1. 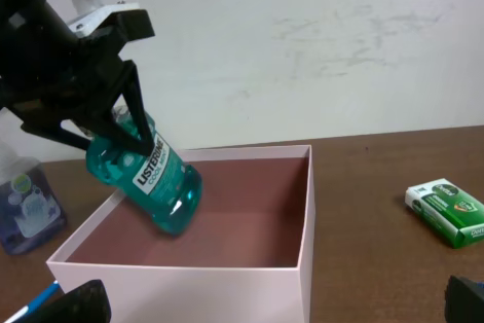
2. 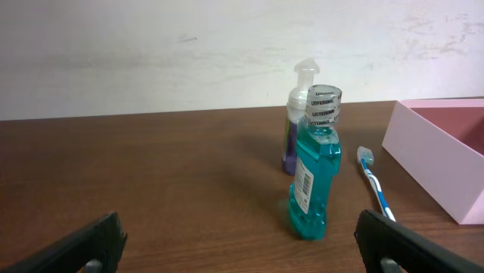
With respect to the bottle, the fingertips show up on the left side of the frame.
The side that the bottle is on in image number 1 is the left.
